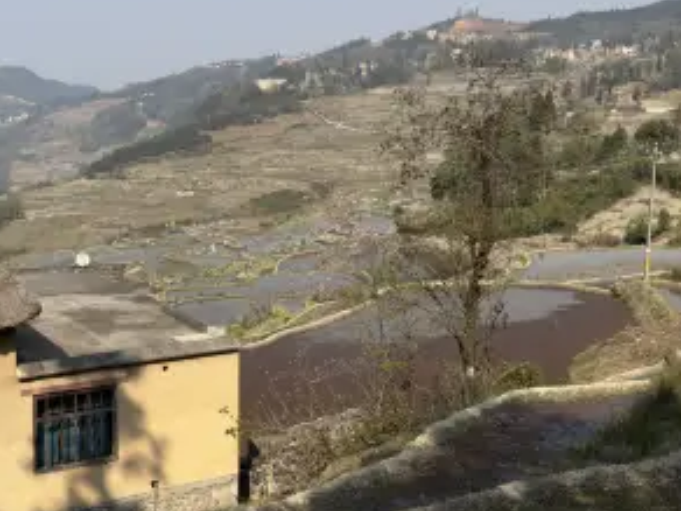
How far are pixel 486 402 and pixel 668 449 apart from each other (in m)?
4.12

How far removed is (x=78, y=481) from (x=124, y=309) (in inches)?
175

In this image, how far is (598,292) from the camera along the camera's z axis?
136ft

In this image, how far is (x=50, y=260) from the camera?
6871 cm

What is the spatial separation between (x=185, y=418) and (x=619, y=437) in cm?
802

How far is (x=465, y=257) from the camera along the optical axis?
23635 millimetres

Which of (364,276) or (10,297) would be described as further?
(364,276)

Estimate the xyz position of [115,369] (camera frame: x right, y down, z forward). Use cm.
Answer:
(-373, 190, 1636)

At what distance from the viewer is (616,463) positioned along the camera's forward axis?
689 inches

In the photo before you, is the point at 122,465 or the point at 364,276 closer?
the point at 122,465

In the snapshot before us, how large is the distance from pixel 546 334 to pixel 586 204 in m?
33.8

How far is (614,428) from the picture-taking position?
19.7 meters

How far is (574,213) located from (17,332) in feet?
170

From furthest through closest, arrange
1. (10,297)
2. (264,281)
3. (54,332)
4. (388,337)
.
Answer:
1. (264,281)
2. (388,337)
3. (54,332)
4. (10,297)

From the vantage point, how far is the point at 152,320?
19.0 m

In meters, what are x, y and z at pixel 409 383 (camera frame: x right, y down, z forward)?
(1.53, 2.92, 23.27)

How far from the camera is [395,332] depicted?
33.2 meters

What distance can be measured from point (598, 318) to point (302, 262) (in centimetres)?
2657

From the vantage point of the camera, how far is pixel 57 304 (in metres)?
20.2

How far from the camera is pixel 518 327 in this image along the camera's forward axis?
34725 mm

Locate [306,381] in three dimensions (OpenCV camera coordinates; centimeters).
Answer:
(-97, 351, 2813)

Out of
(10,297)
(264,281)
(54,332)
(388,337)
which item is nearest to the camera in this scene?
(10,297)
